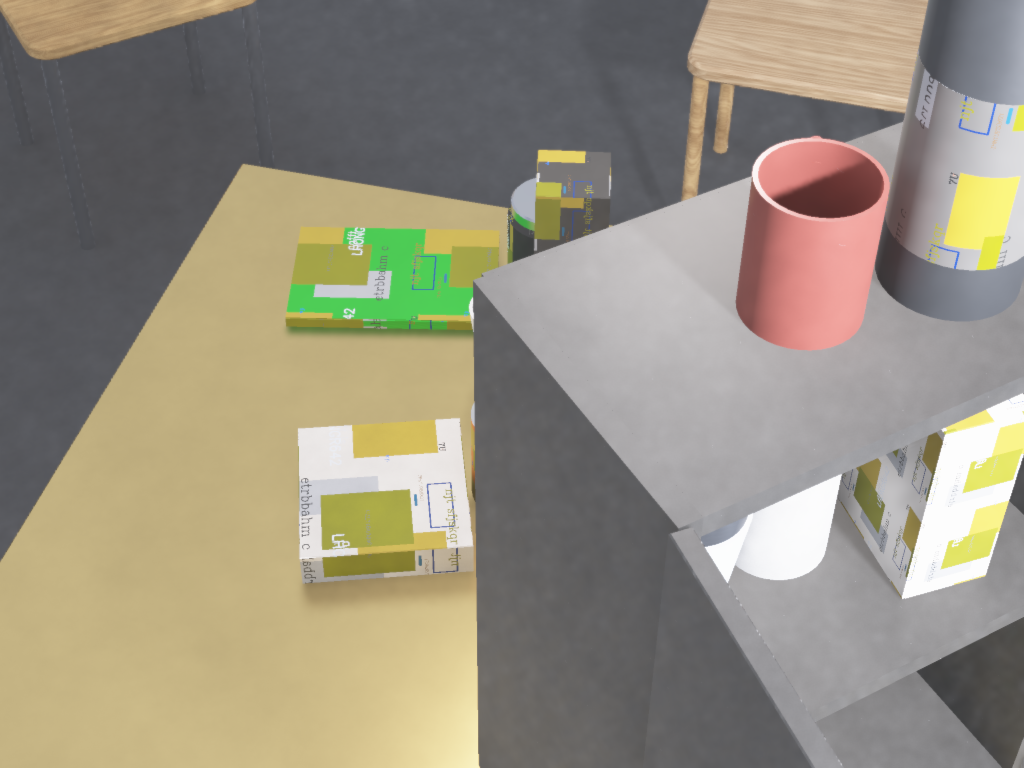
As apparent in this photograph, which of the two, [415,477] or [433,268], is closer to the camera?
[415,477]

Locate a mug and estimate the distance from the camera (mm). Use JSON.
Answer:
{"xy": [807, 256], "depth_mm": 952}

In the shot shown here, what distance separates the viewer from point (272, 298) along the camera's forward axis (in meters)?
1.820

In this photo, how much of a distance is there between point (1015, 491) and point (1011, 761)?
262 mm

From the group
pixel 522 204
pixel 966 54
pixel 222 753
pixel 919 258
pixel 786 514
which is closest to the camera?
pixel 966 54

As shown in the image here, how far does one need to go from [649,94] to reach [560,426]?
9.138ft

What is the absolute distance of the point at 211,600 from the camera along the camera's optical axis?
1.530 m

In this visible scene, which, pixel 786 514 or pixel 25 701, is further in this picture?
pixel 25 701

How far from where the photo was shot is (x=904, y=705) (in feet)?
4.712

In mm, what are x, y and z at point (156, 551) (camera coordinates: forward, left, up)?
(1570, 325, -153)

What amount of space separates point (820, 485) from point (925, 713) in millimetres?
381

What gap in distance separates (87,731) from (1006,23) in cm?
94.7

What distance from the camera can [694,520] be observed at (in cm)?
90.5

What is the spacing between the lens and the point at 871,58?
9.780ft

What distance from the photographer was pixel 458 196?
11.276ft

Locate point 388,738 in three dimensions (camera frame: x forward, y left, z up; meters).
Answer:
(1.428, 0.103, -0.295)

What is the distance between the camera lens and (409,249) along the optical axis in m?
1.861

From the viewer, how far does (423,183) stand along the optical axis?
3.466m
